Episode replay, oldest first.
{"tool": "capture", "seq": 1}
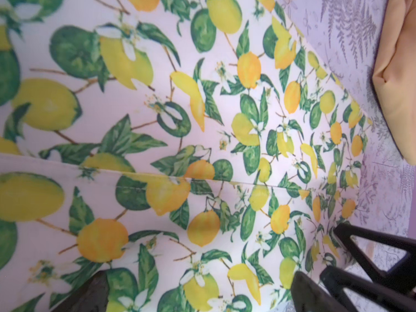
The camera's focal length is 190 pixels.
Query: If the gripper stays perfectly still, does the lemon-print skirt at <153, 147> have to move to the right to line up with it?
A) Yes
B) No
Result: A) Yes
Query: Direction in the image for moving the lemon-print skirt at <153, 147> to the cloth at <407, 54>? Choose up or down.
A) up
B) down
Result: A) up
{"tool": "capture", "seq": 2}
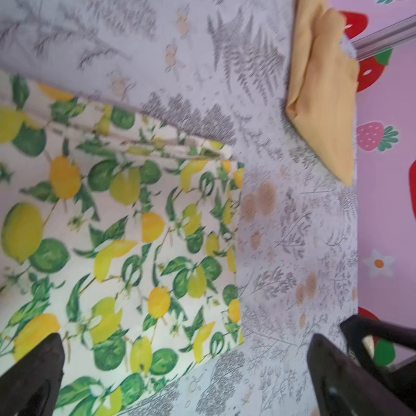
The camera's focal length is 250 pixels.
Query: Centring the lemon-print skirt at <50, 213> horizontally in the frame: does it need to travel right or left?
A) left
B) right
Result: B) right
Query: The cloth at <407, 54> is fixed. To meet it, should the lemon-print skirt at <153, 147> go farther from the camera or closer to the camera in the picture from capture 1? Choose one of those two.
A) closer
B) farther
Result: B) farther
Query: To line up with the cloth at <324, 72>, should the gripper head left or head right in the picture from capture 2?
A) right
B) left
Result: A) right
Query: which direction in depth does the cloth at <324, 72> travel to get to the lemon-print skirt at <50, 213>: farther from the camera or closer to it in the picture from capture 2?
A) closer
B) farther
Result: A) closer
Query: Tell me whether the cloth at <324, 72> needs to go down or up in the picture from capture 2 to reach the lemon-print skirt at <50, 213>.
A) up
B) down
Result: B) down
